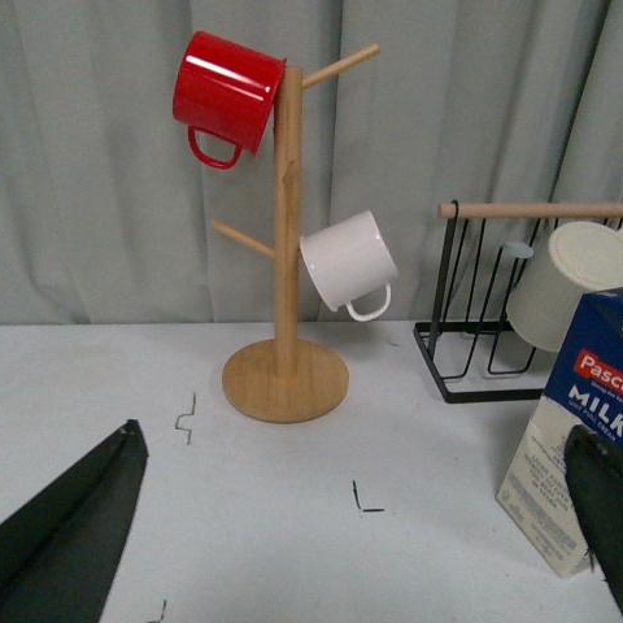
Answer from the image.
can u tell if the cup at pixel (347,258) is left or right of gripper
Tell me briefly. The cup at pixel (347,258) lies to the gripper's right.
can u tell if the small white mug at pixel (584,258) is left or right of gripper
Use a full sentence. The small white mug at pixel (584,258) lies to the gripper's right.
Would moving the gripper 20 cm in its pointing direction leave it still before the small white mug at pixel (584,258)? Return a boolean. True
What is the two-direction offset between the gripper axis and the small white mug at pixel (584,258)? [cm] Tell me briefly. It's 22.2 cm to the right and 9.5 cm down.
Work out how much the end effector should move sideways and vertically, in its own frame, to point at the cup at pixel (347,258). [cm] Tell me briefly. Move 3.2 cm to the right and 9.9 cm down.
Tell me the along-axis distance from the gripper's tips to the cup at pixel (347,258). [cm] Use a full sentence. To be level with the cup at pixel (347,258), the gripper must still advance 31.3 cm.
